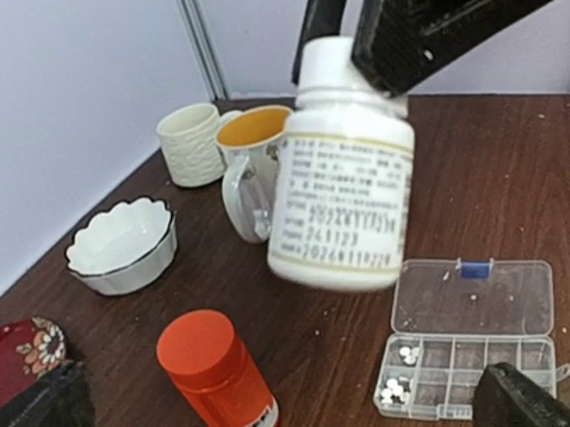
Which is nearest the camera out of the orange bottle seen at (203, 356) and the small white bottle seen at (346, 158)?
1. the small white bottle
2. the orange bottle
1
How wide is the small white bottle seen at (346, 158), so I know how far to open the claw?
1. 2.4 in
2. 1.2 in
2
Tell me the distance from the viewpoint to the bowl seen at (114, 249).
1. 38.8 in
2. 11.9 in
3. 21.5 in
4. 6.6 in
3
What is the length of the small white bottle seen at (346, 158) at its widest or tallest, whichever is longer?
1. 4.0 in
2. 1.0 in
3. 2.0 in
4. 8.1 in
3
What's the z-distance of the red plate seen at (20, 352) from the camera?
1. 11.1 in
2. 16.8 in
2
